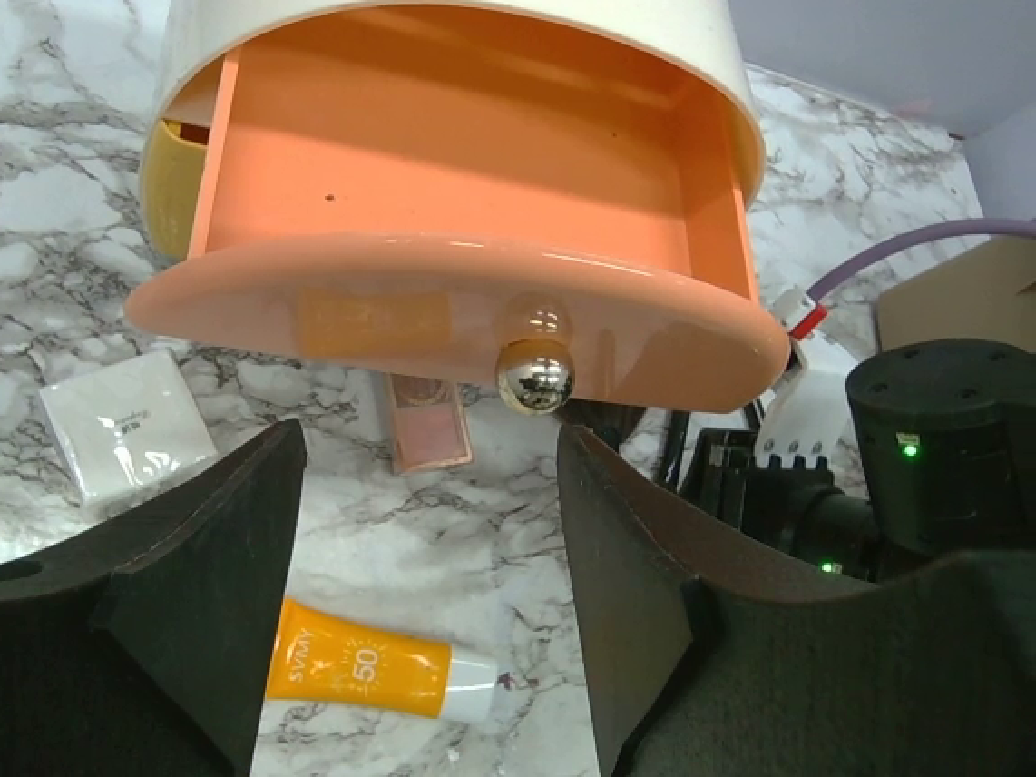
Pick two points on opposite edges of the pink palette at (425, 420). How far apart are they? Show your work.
True size ≈ 4.6 cm
Opposite edges: (390, 424), (466, 417)
Size in pixels = √((466 - 390)² + (424 - 417)²) = 76 px
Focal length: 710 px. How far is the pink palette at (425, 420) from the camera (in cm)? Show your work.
Depth = focal length × true size / size in pixels = 710 × 4.6 / 76 = 43.0 cm
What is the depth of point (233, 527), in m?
0.102
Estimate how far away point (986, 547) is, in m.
0.236
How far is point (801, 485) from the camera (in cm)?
33.1
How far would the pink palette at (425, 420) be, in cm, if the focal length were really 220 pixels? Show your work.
Depth = focal length × true size / size in pixels = 220 × 4.6 / 76 = 13.3 cm
